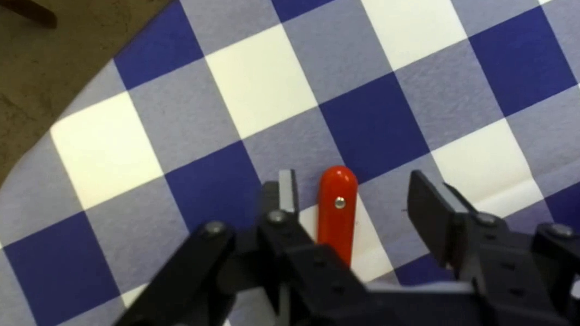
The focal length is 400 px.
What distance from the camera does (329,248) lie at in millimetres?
104

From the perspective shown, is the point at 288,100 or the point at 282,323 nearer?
the point at 282,323

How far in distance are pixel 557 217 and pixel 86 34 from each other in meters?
0.978

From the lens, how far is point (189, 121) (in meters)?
0.189

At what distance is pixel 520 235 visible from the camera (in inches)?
5.13

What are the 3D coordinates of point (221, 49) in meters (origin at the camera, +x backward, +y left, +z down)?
(-0.190, 0.033, -0.055)

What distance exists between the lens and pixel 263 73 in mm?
191

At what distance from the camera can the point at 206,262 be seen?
0.340ft

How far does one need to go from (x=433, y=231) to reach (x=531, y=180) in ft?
0.277

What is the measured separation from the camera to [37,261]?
7.29 inches

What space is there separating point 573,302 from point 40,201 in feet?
0.699

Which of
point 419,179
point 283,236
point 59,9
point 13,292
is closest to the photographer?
point 283,236

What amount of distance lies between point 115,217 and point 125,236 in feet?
0.034

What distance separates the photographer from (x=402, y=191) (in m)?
0.194

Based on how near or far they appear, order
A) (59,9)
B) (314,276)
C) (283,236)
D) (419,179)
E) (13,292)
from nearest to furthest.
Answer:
(314,276), (283,236), (419,179), (13,292), (59,9)

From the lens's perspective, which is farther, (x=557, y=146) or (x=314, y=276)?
(x=557, y=146)

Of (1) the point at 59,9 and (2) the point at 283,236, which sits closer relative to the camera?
(2) the point at 283,236

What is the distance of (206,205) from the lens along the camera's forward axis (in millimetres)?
189

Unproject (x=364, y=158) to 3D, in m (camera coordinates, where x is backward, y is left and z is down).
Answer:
(-0.194, -0.036, -0.002)

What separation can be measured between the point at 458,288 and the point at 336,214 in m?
0.086

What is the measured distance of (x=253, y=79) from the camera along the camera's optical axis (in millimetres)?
191

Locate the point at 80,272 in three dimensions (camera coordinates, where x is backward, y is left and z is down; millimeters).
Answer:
(-186, 98, 51)

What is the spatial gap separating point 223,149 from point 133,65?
5.9 centimetres
